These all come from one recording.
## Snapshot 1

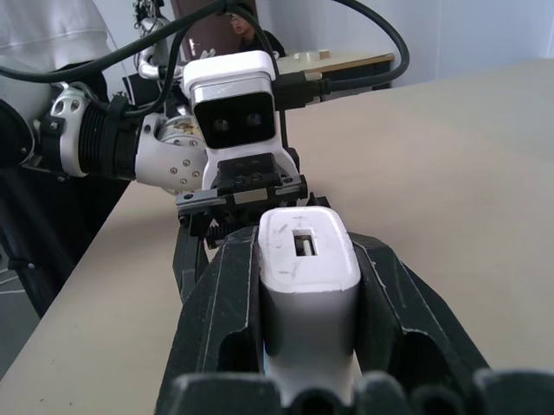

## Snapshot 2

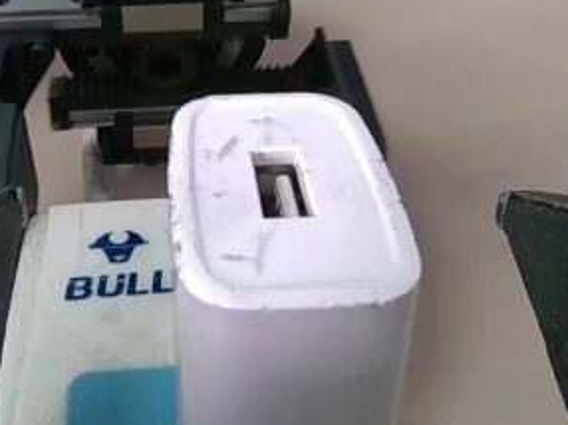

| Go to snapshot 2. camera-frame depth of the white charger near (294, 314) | 75 mm |
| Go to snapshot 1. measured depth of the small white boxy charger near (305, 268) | 75 mm |
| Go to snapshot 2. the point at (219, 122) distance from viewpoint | 101 mm |
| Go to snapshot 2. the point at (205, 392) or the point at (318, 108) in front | The point at (205, 392) |
